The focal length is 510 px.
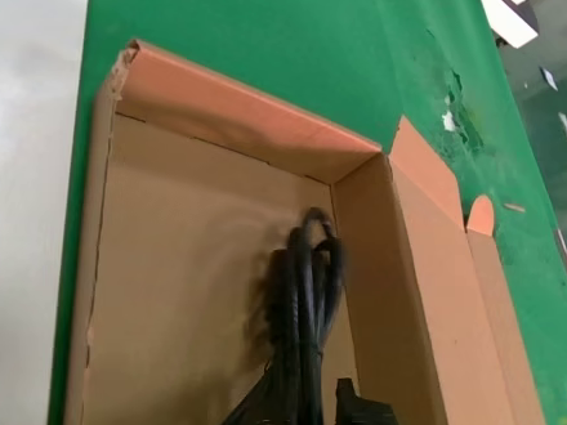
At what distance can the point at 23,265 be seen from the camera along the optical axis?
210 mm

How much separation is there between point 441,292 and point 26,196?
256 millimetres

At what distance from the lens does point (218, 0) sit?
1.215 ft

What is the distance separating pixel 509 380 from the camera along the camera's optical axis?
0.417m

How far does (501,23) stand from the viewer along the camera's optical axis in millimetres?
2772

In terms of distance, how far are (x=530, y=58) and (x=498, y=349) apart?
12.125ft

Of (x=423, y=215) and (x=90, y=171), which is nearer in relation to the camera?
(x=90, y=171)

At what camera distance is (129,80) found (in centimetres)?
25.0

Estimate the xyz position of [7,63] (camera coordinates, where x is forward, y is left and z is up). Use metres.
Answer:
(0.241, 0.132, 0.071)

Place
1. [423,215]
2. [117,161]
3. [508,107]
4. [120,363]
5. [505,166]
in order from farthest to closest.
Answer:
[508,107], [505,166], [423,215], [117,161], [120,363]

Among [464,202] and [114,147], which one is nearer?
[114,147]

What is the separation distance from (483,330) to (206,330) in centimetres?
25.9

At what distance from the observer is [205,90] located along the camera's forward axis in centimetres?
26.5

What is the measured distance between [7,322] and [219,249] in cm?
11.4

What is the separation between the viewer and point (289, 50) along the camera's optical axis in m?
0.404

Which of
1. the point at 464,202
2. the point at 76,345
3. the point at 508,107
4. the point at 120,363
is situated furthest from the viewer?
the point at 508,107

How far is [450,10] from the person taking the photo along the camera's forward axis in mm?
692

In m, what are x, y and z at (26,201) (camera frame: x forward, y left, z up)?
(0.221, 0.112, 0.005)

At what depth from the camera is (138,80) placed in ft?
0.824

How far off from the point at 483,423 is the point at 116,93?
296 millimetres

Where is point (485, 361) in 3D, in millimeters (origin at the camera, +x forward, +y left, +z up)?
(384, -155, -114)

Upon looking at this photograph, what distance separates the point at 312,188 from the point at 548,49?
434.5 centimetres

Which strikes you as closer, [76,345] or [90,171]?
[76,345]
